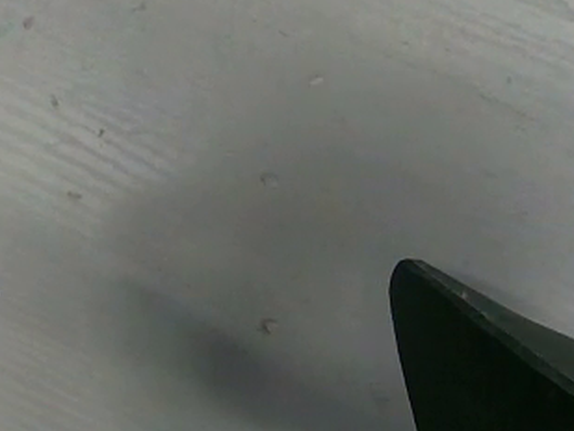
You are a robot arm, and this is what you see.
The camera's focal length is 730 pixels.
Prompt: In terms of distance from the camera, by what margin does the spot at [251, 418] exceed the spot at [426, 378], in metres? Number only.
Response: 0.050

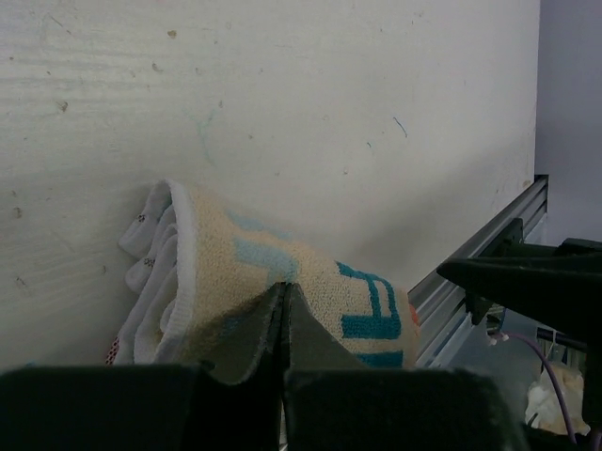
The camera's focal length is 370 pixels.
Prompt: In terms of distance from the camera, by what margin does the spot at [365, 326] exceed the spot at [61, 274], in metres? Number only.
Response: 0.041

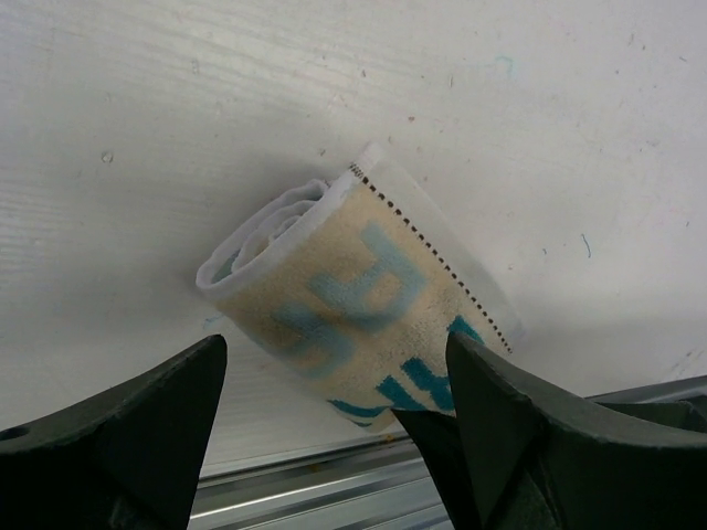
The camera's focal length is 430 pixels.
Prompt: In terms of distance from the camera, by what margin does the spot at [595, 205] exceed the spot at [390, 215], in metres? Number only.
Response: 0.146

